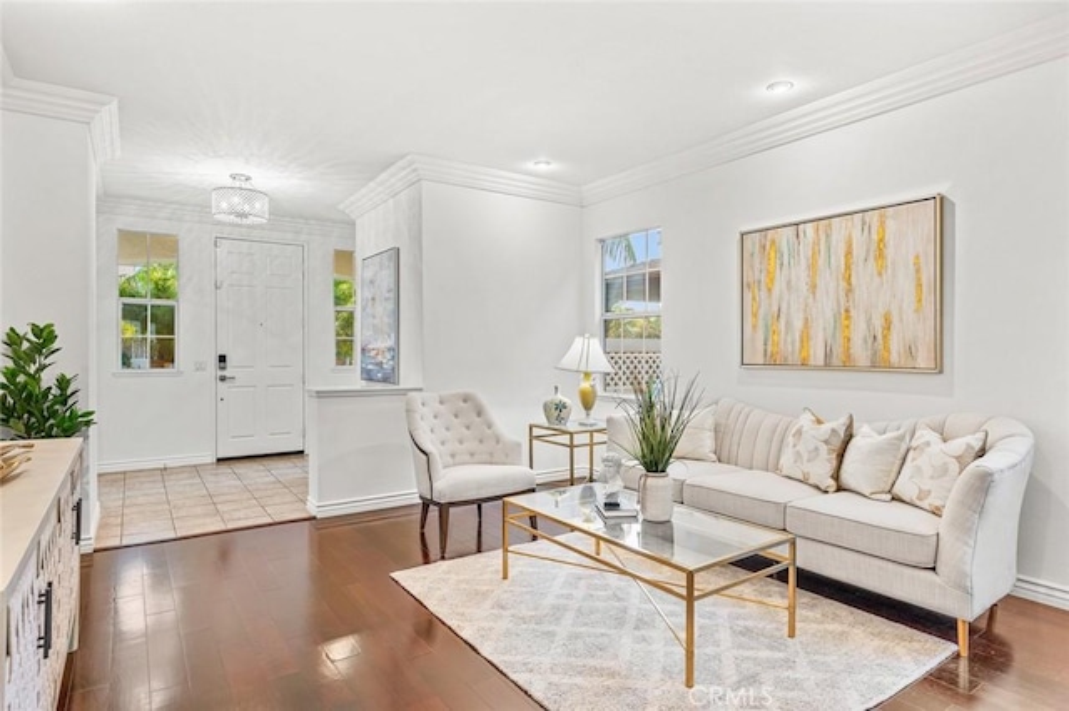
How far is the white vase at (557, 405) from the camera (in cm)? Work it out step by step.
Endpoints: (557, 385), (557, 426)
True size ≈ 31.2 cm
Size in the image = 426 - 385 = 41 px
Focal length ≈ 640 px
Distance = focal length * true size / size in the image = 640 * 31.2 / 41 = 487.0 cm
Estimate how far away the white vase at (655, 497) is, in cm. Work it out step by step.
Endpoints: (655, 472), (656, 523)
True size ≈ 22.4 cm
Size in the image = sqrt((656 - 655)^2 + (523 - 472)^2) = 51 px
Distance = focal length * true size / size in the image = 640 * 22.4 / 51 = 281.1 cm
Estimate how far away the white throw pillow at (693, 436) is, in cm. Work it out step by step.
Endpoints: (711, 405), (711, 461)
True size ≈ 36.0 cm
Size in the image = 461 - 405 = 56 px
Distance = focal length * true size / size in the image = 640 * 36.0 / 56 = 411.4 cm
